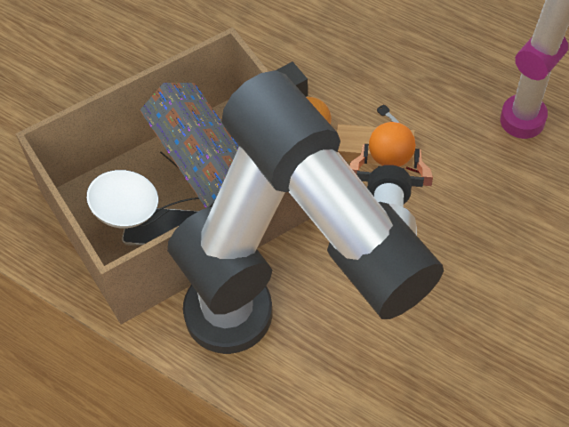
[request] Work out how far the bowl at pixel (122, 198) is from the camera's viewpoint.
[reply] 1.65 meters
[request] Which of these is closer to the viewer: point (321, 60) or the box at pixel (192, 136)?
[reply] the box at pixel (192, 136)
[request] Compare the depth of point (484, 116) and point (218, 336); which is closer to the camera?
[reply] point (218, 336)
